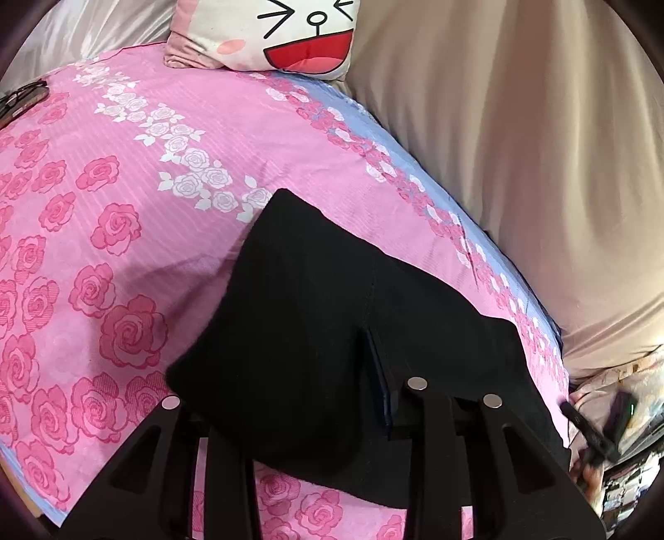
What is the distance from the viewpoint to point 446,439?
0.05 meters

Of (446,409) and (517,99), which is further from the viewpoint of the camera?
(517,99)

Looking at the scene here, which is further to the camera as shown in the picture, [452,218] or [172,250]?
[452,218]

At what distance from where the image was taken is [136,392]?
3.27 inches

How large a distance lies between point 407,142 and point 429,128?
0.06m

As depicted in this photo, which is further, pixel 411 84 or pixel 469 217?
pixel 469 217

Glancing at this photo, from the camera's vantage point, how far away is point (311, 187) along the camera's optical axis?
238 mm

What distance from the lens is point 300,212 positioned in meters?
0.20

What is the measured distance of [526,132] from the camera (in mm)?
306

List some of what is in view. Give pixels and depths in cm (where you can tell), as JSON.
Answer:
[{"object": "black pants", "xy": [332, 315]}, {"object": "pink rose bed sheet", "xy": [124, 249], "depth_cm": 11.1}, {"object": "cartoon-face pillow", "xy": [290, 37]}, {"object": "crumpled blanket", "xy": [613, 374]}]

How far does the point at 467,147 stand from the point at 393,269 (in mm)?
370

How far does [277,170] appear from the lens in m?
0.22

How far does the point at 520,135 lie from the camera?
0.32 meters

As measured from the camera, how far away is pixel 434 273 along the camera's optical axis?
0.29m

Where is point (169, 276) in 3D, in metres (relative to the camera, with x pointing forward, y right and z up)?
(0.122, -0.089, -0.004)

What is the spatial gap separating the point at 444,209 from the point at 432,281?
250 millimetres

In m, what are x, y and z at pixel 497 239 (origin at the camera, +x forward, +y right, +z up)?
(0.511, 0.396, 0.073)

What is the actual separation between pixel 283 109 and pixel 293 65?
16.0 cm
